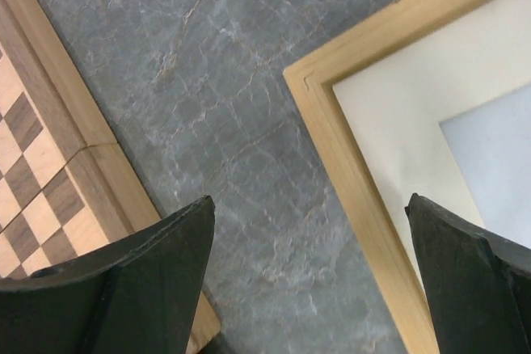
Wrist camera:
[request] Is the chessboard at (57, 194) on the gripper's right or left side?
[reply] left
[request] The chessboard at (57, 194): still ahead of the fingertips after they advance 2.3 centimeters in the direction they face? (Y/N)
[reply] Y.
